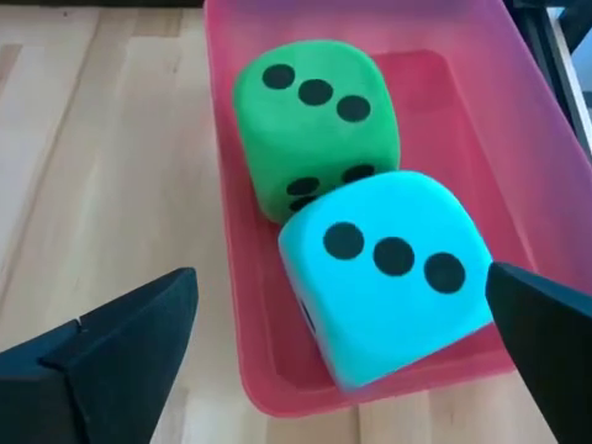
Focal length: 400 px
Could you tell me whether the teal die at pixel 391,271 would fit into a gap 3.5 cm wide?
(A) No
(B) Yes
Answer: A
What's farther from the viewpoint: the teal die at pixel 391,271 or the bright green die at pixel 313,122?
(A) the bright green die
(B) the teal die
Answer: A
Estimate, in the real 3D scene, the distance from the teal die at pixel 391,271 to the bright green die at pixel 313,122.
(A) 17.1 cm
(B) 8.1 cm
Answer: B
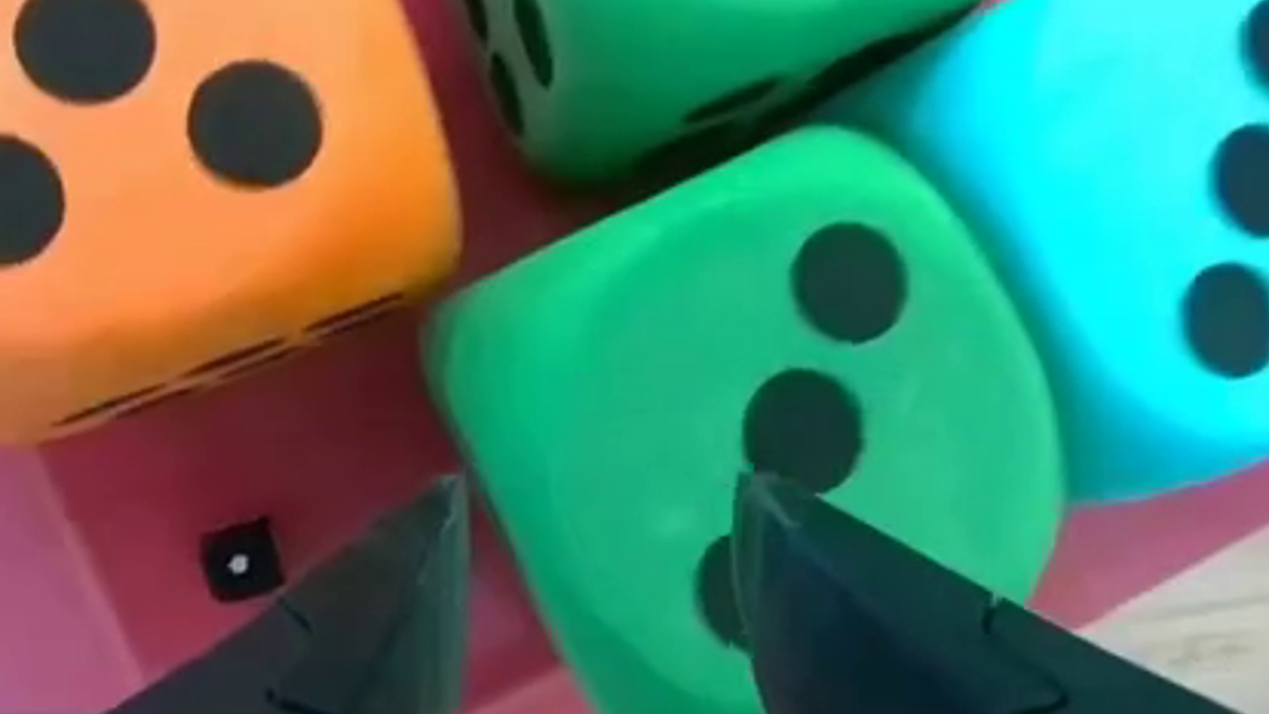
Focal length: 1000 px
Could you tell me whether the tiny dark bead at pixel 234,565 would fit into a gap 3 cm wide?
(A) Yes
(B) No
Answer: A
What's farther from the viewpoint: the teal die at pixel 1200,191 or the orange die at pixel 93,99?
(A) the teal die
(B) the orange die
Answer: A
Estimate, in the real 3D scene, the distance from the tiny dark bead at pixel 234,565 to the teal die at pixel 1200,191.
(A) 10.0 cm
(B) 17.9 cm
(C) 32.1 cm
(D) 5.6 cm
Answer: B
